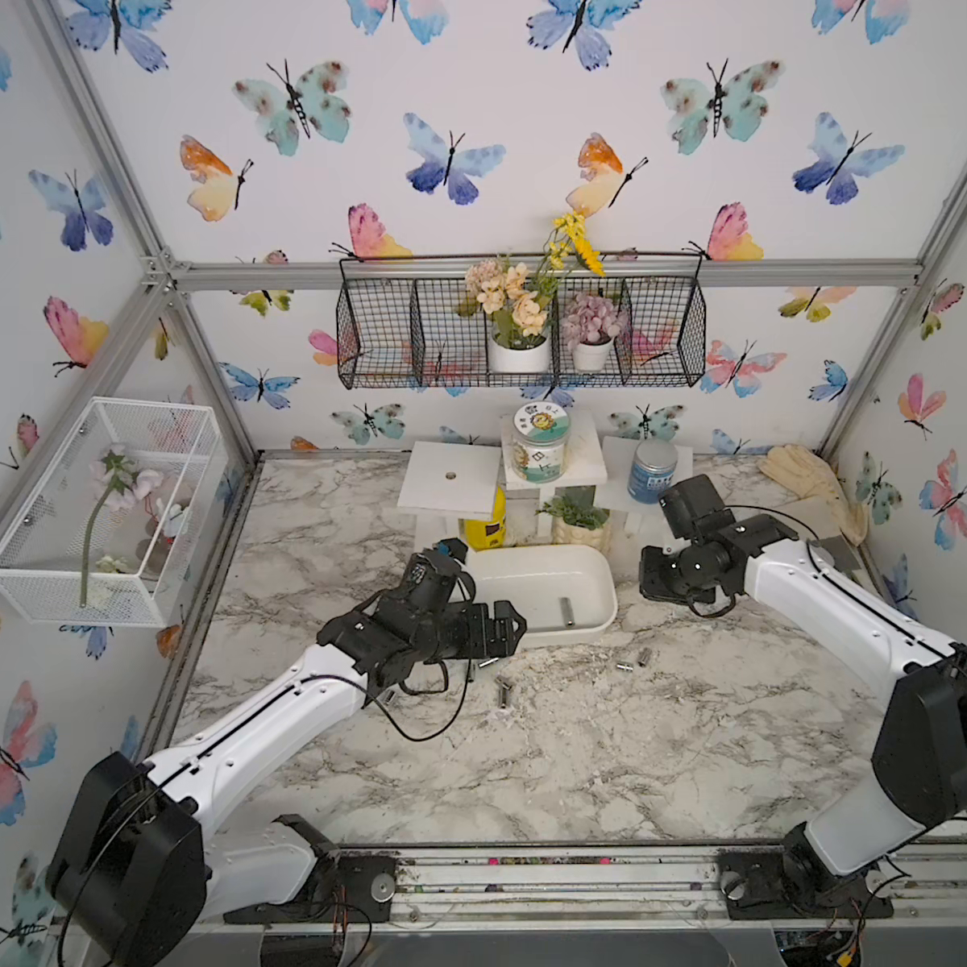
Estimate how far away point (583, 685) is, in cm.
93.0
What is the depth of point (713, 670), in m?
0.94
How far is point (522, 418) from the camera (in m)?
0.84
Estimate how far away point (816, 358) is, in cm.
110.2
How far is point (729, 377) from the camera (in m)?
1.14
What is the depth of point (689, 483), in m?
0.70
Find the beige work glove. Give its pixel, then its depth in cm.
(800, 467), 120.5 cm
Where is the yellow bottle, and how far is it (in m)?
(491, 534), 1.024 m
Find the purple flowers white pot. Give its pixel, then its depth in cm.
(590, 324), 91.2 cm
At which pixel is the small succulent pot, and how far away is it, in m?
(573, 525), 0.995 m
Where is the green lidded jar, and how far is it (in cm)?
(540, 429), 82.9 cm
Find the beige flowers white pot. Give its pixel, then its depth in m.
(520, 334), 0.844 m
